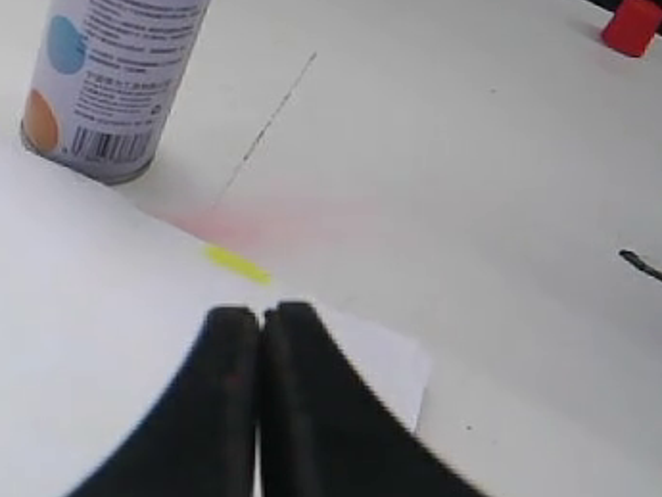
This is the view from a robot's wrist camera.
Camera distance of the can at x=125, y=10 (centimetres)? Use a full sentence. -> The distance between the lens and the can at x=125, y=10 is 34.1 cm.
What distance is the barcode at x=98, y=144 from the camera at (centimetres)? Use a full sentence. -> In this image, the depth of the barcode at x=98, y=144 is roughly 38.0 cm.
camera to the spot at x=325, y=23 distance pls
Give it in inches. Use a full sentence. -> The range from the camera to the spot at x=325, y=23 is 23.2 in.
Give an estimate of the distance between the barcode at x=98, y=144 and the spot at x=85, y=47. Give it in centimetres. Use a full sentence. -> The Euclidean distance from the barcode at x=98, y=144 to the spot at x=85, y=47 measures 4.4 cm.
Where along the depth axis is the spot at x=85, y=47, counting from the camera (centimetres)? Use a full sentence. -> The camera is separated from the spot at x=85, y=47 by 35.3 cm.
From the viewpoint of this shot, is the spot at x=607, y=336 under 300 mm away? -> nope
